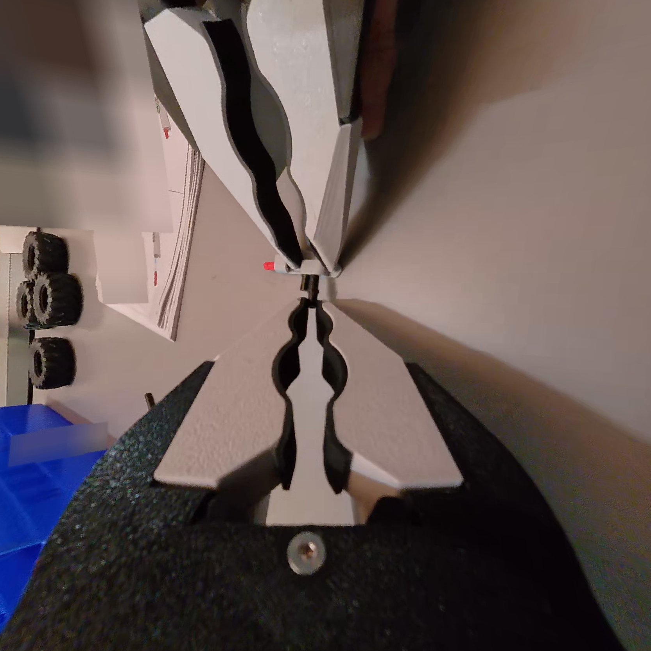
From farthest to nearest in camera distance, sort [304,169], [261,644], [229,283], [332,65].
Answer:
[229,283] > [304,169] > [332,65] > [261,644]

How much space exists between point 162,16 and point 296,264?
97 mm

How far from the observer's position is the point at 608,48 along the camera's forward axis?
109mm

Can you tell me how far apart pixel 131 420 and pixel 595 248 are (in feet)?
1.04

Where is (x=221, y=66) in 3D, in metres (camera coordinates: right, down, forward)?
(-0.035, -0.085, 0.105)

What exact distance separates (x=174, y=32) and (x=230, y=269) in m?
0.11

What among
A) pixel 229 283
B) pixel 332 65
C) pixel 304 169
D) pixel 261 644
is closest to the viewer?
pixel 261 644

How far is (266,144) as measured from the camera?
0.14 metres

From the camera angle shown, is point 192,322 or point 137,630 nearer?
point 137,630

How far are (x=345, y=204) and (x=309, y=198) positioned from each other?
0.049 feet

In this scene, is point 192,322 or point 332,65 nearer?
point 332,65

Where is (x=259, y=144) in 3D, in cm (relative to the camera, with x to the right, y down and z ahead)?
(-2.8, -7.4, 13.2)

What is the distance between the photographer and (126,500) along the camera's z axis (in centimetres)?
5.8

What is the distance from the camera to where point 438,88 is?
0.14 m

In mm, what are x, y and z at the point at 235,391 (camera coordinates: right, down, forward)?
(-25, 18, 84)

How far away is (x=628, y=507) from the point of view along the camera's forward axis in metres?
0.10

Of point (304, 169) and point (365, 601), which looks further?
point (304, 169)

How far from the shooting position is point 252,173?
12.6 centimetres

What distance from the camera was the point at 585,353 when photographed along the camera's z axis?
110 mm

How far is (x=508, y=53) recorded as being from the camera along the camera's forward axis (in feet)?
0.41

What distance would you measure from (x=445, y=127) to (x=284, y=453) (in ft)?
0.46

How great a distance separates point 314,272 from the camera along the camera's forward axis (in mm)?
157

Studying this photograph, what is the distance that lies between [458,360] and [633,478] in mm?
62
